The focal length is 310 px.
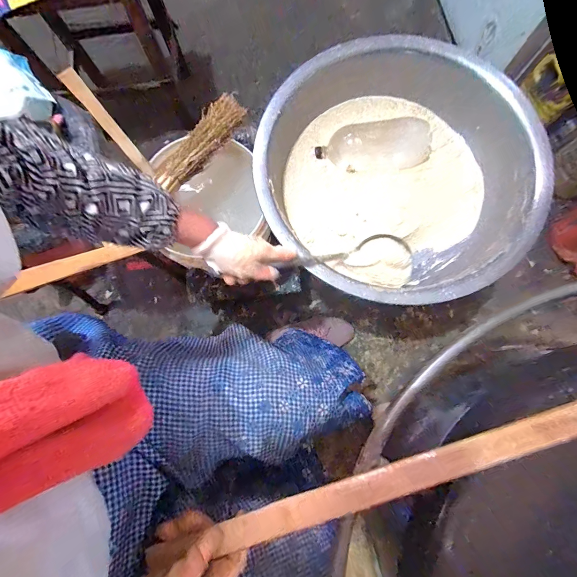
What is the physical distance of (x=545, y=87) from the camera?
85.1 cm

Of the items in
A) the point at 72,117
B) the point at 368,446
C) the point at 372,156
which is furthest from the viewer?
the point at 372,156

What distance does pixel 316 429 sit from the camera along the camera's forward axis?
0.416 m

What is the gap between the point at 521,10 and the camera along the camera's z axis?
101.8 centimetres

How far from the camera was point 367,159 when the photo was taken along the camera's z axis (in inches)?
26.37

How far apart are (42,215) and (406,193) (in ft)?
2.132

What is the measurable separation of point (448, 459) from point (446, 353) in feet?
0.427

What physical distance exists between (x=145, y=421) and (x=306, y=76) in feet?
2.211

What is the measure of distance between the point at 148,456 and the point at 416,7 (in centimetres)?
158.8

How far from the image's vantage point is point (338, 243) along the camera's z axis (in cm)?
64.1

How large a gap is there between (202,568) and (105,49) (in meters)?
1.236

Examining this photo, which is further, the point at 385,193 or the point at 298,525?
the point at 385,193

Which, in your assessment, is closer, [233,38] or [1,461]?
[1,461]

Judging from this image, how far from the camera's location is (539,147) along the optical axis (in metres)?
0.562

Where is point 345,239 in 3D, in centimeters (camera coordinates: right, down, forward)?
(12.2, -10.3, 64.9)

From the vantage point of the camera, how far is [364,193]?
2.245 feet

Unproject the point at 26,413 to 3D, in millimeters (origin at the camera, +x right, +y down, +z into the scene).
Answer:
(-142, 68, 166)

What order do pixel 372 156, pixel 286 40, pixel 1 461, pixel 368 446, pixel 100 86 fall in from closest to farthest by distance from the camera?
pixel 1 461
pixel 368 446
pixel 372 156
pixel 100 86
pixel 286 40

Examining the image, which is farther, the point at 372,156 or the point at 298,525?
the point at 372,156

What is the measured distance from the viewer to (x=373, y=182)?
2.238 feet

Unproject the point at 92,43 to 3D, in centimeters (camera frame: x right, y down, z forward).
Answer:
(-56.0, -70.1, 87.8)

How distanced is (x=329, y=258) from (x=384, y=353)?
18.62 inches

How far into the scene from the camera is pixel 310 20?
1.264 meters
